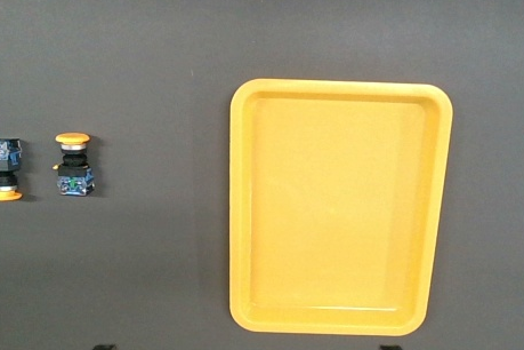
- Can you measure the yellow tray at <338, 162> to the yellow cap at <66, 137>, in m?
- Estimated: 0.343 m.
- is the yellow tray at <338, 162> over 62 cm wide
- nope
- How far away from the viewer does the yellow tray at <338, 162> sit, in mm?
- The camera is 568 mm from the yellow tray at <338, 162>.
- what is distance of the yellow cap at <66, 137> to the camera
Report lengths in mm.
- It's 548 mm away.
